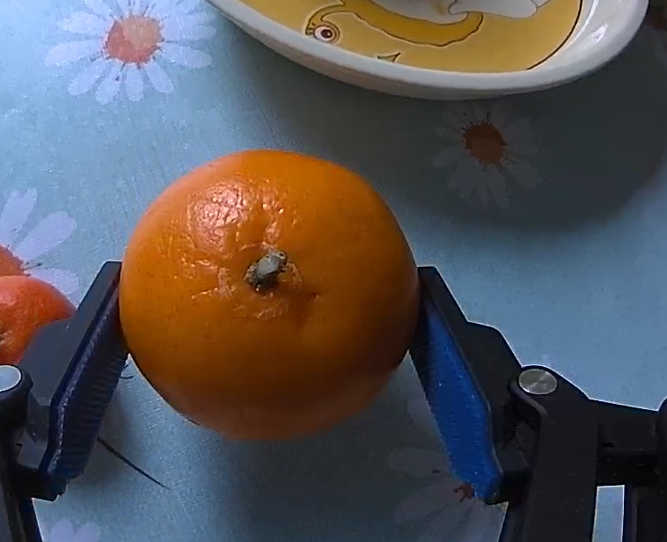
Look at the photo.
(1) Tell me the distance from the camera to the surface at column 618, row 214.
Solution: 170 millimetres
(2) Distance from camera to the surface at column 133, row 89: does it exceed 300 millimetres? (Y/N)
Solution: N
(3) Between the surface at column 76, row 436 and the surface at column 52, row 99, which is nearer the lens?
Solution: the surface at column 76, row 436
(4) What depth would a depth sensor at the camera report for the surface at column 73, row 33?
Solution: 165 millimetres
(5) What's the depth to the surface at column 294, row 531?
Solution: 133 millimetres
